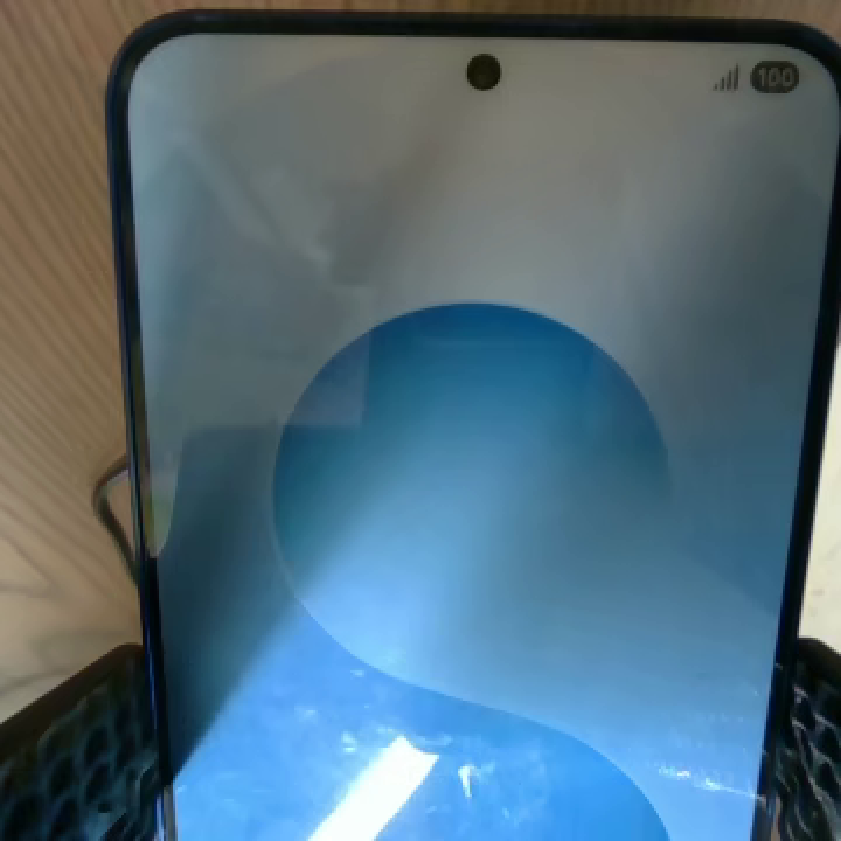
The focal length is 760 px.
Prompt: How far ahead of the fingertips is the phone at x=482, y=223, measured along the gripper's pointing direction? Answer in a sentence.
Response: Depth-wise, along the approach, the phone lies in front of the fingers by 5 mm.

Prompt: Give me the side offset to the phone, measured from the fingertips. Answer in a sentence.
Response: The side-to-side move that centers the gripper on the phone is 4 mm right.

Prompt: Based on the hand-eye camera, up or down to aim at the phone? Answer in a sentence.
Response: In this camera frame, the fingers aim at the phone once they move up.

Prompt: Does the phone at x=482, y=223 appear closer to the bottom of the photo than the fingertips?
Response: No.

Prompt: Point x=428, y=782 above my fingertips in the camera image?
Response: No.

